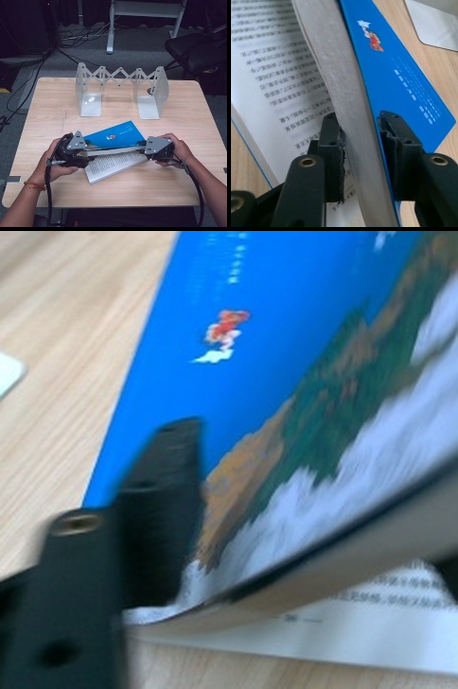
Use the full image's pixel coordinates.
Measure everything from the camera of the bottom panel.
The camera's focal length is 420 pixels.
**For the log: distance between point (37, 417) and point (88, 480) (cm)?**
around 5.7 centimetres

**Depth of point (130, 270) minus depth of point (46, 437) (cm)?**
around 6.2 centimetres

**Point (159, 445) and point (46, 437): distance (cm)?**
around 15.7 centimetres

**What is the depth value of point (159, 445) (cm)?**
around 9.7 centimetres

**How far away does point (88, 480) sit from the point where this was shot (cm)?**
around 21.3 centimetres

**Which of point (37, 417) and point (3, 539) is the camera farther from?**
point (37, 417)

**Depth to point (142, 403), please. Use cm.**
around 21.8 centimetres

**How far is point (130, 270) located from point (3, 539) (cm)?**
around 19.4 centimetres

